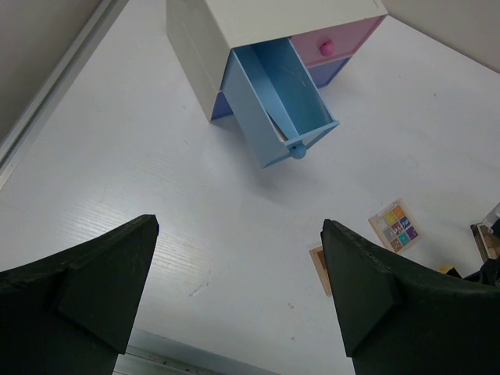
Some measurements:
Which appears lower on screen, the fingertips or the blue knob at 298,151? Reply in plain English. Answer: The fingertips are lower in the photo.
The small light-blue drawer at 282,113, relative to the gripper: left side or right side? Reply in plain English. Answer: Going by the photo, right.
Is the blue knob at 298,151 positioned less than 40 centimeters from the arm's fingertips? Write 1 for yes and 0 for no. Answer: 1
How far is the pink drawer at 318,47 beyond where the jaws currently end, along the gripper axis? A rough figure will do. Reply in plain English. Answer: About 31 centimeters, forward only.
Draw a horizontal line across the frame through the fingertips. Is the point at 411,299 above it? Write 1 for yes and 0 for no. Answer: 0.
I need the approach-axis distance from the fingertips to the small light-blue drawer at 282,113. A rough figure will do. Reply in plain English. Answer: About 24 centimeters, forward only.
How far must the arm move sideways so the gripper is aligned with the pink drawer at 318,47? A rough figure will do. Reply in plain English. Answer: Roughly 9 centimeters right.
